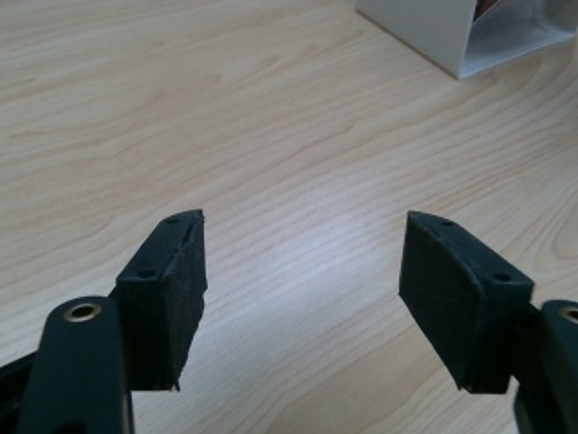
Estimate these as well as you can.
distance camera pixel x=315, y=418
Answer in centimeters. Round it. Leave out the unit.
15
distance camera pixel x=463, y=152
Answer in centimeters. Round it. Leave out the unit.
25
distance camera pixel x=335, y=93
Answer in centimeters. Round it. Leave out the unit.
28
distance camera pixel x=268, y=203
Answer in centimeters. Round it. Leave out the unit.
21
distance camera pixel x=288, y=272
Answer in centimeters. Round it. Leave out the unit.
19
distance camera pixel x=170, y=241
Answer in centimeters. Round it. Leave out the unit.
8
